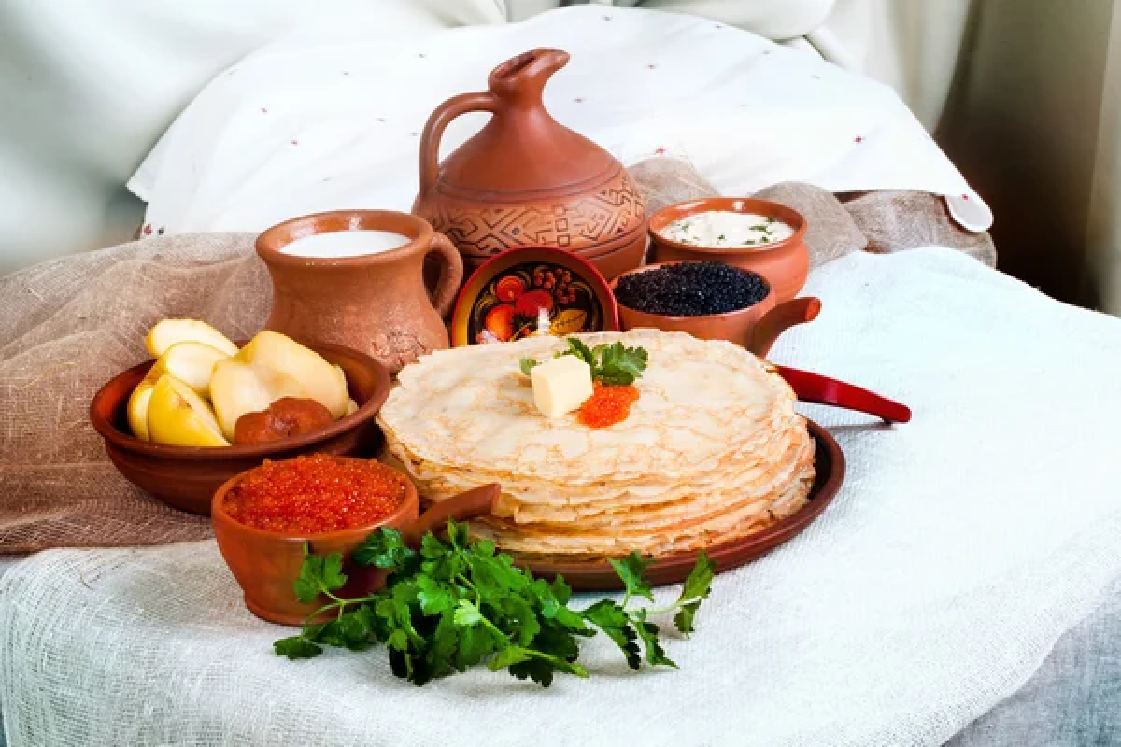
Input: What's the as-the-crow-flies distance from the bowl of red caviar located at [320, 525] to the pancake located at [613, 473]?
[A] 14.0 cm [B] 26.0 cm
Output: A
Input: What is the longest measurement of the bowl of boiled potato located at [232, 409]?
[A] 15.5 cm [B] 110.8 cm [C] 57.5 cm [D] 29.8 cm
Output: A
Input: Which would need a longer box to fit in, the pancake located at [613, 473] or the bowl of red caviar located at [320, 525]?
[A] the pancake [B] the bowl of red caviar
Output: A
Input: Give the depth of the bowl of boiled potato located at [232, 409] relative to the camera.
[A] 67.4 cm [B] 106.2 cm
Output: B
